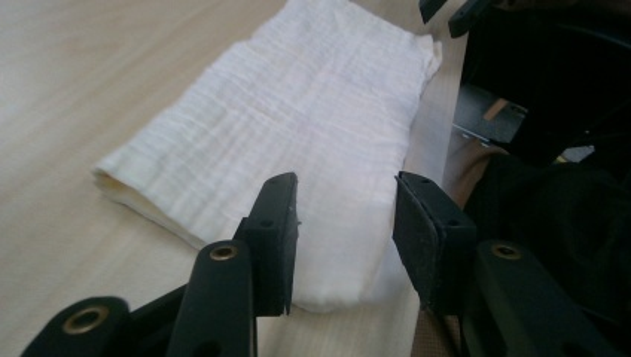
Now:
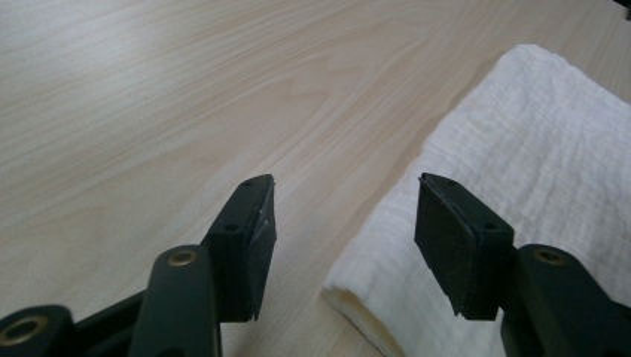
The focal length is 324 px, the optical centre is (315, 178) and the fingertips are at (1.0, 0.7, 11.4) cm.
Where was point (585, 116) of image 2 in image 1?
[363, 38]
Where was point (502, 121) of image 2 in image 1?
[278, 44]
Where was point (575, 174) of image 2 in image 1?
[346, 77]
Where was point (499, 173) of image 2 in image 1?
[274, 82]
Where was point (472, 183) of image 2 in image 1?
[245, 90]
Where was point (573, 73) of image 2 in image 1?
[353, 8]
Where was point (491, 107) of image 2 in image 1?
[269, 35]
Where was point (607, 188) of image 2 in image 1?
[373, 84]
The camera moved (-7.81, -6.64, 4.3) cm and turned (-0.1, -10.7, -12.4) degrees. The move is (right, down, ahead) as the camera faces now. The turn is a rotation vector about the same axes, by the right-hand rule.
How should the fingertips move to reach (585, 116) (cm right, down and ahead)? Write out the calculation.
In image 1: (363, 38)
Lens distortion: small
Without the rotation = (363, 38) rotated by (0.1, 10.7, 12.4) degrees = (458, 51)
Shift in x = 458 - 585 = -127 px
Pixels from centre = 458 - 315 = 143 px
Depth = (focal length * move right - pixels from centre * move ahead) / shift = (324 * (-7.81) - 143 * 4.3) / (-127) = (-2530.44 - 614.9) / (-127) = -3145.34 / (-127) = 24.8 cm
Right of the camera ~ 20.9 cm
Down from the camera ~ -4.8 cm
From the fingertips = (right, down, depth) - fingertips = (20.9, -4.8, 24.8) - (1.0, 0.7, 11.4) = (19.9, -5.5, 13.4) cm
Between the fingers? no
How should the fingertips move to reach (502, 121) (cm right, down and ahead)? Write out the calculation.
In image 1: (278, 44)
Lens distortion: small
Without the rotation = (278, 44) rotated by (0.1, 10.7, 12.4) degrees = (368, 44)
Shift in x = 368 - 502 = -134 px
Pixels from centre = 368 - 315 = 53 px
Depth = (focal length * move right - pixels from centre * move ahead) / shift = (324 * (-7.81) - 53 * 4.3) / (-134) = (-2530.44 - 227.9) / (-134) = -2758.34 / (-134) = 20.6 cm
Right of the camera = (x - centre x) * depth / focal length = (502 - 315) * 20.6 / 324 = 11.9 cm
Down from the camera = (y - centre y) * depth / focal length = (121 - 178) * 20.6 / 324 = -3.6 cm
From the fingertips = (right, down, depth) - fingertips = (11.9, -3.6, 20.6) - (1.0, 0.7, 11.4) = (10.9, -4.3, 9.2) cm
Between the fingers? no
